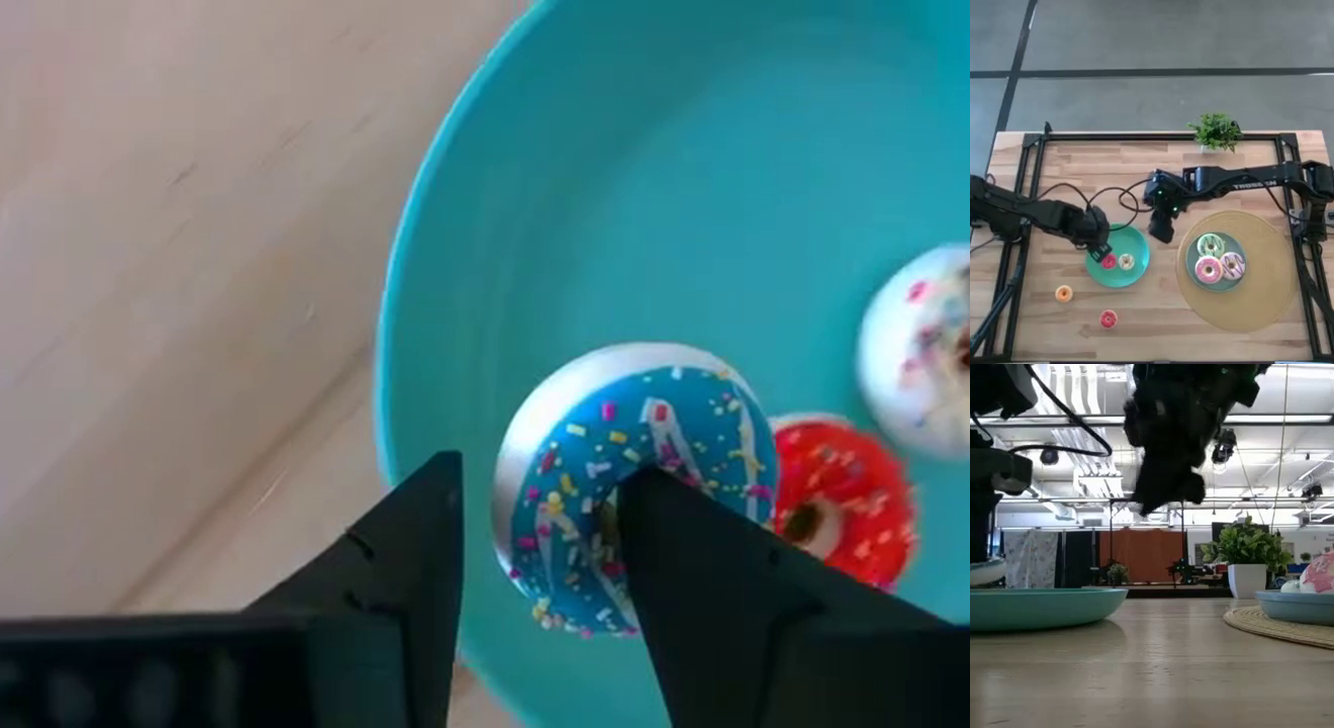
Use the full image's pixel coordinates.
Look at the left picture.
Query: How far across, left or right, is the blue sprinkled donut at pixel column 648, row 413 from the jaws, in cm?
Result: right 1.4
